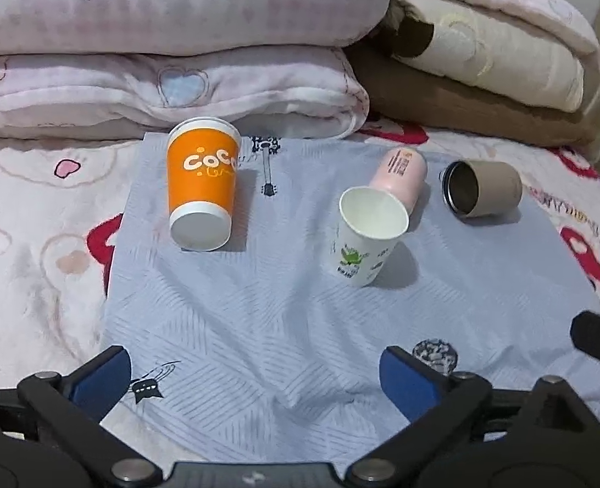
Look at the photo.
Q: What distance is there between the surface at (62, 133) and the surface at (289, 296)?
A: 15.7 inches
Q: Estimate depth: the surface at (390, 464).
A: 2.5 inches
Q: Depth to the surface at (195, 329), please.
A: 13.2 inches
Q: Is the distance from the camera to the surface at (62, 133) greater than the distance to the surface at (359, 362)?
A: Yep
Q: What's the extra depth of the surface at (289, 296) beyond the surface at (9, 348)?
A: 4.0 inches
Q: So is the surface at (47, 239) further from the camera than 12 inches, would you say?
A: Yep
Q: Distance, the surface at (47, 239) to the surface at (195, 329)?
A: 8.1 inches
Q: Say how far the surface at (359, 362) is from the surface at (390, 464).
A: 11.6 inches
